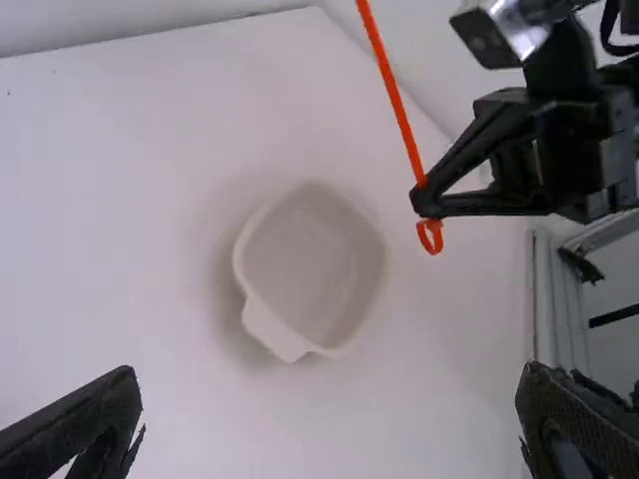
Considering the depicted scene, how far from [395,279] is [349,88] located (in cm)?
39.5

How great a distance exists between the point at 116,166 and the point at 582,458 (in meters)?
0.372

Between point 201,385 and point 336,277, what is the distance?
0.614ft

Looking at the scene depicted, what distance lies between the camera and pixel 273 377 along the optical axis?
32.6 cm

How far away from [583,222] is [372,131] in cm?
49.5

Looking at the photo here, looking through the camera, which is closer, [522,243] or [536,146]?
[536,146]

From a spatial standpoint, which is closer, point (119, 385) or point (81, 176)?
point (119, 385)

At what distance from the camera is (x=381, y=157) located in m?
0.642

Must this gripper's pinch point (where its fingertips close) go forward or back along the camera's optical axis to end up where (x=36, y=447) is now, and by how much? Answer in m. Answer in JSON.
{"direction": "back", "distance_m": 0.033}

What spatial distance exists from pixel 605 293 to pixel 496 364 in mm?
476

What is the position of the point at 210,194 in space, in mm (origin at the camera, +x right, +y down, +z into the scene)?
(-117, -49, 388)

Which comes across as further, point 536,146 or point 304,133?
point 304,133

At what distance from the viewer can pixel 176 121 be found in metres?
0.412

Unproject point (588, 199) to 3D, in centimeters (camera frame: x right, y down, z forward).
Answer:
(13.9, -2.4, 20.6)

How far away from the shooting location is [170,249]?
1.085ft

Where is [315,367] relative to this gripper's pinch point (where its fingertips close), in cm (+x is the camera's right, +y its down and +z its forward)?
(-1.2, 7.9, 26.0)

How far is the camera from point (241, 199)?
409mm

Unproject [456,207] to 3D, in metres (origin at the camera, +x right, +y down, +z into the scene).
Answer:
(0.079, -0.022, 0.239)

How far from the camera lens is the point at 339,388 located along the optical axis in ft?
1.180

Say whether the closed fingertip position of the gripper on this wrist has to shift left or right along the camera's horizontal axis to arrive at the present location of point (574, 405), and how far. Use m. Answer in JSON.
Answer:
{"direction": "right", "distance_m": 0.046}

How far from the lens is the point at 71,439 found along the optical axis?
0.070 metres

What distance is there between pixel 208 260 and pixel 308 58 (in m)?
0.473

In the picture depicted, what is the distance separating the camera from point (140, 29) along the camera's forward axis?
18.24 inches

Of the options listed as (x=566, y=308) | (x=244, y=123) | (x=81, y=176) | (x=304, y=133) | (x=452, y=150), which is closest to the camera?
(x=452, y=150)

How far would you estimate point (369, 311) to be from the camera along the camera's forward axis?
1.247ft

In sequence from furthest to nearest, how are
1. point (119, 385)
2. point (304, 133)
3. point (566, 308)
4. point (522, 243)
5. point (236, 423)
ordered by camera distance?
1. point (522, 243)
2. point (566, 308)
3. point (304, 133)
4. point (236, 423)
5. point (119, 385)

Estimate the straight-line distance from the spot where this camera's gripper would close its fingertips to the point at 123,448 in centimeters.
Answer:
4.8
